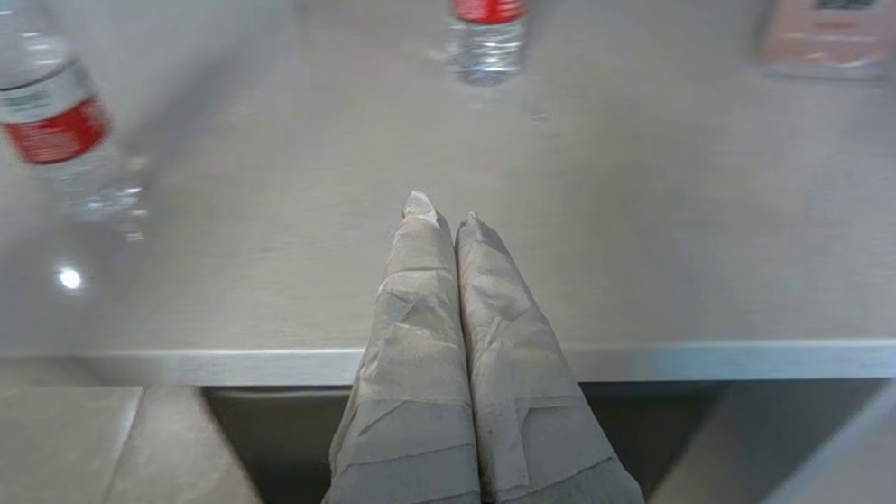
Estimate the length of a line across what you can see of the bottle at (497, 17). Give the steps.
Real span ≈ 5.6 cm
Edges: (457, 17), (524, 17)
Span in the image = 524 − 457 = 67 px
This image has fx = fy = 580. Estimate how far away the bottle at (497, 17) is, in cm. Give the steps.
Distance from the camera = focal length × real span / span in the image = 580 × 5.6 / 67 = 48.5 cm
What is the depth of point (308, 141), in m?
0.493
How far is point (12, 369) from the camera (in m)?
0.359
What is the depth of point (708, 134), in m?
0.466
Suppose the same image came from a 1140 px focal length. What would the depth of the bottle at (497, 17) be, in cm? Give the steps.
Distance from the camera = focal length × real span / span in the image = 1140 × 5.6 / 67 = 95.3 cm
